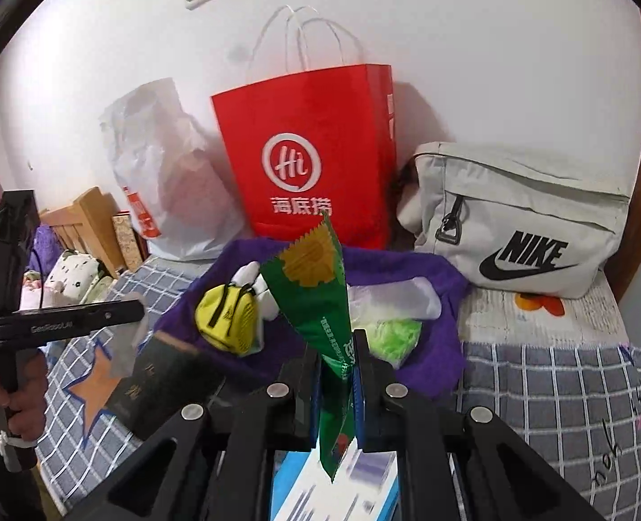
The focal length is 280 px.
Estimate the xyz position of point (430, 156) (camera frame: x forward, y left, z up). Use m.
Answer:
(0.300, -0.132, 0.128)

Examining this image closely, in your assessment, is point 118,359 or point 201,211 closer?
point 118,359

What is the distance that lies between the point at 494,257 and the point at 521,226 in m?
0.05

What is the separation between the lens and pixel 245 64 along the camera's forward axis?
1.251 feet

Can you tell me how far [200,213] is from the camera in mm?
421

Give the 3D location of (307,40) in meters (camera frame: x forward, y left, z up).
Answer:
(0.331, 0.026, 0.343)

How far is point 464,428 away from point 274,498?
166mm

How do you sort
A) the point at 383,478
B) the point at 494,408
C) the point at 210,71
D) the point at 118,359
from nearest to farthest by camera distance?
1. the point at 383,478
2. the point at 118,359
3. the point at 494,408
4. the point at 210,71

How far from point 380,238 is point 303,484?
314 millimetres

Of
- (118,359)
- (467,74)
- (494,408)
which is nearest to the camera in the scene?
(118,359)

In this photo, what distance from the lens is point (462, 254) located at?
1.037 ft

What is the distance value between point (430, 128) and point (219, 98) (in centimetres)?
31.5

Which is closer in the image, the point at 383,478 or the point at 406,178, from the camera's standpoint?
the point at 383,478

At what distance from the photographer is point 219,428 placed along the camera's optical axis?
0.204 feet

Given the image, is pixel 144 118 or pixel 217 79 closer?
pixel 144 118

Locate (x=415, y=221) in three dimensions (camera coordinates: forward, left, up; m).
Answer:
(0.358, -0.128, 0.054)

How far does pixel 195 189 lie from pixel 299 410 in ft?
1.38

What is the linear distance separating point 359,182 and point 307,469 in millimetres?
309

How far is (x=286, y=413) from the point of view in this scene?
0.07 metres

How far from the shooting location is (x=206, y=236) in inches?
17.44

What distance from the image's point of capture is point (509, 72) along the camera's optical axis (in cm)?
25.7

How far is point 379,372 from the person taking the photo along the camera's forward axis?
0.08 m

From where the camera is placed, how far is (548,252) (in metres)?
0.25
